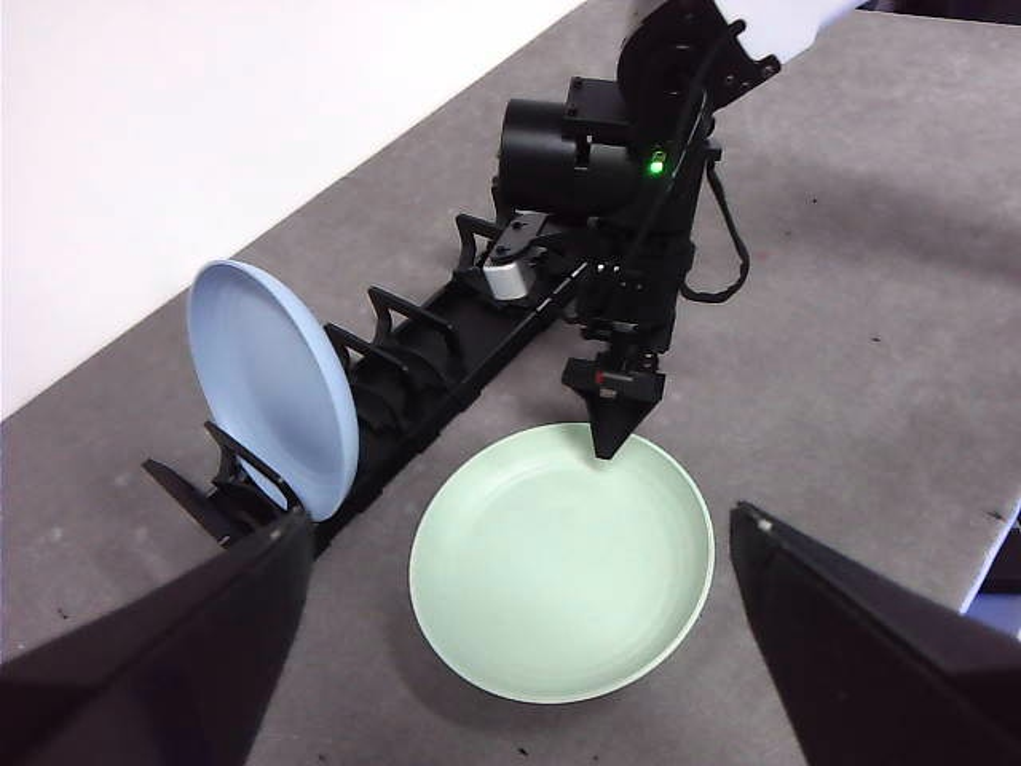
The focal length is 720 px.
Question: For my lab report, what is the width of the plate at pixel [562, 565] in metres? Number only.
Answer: 0.200

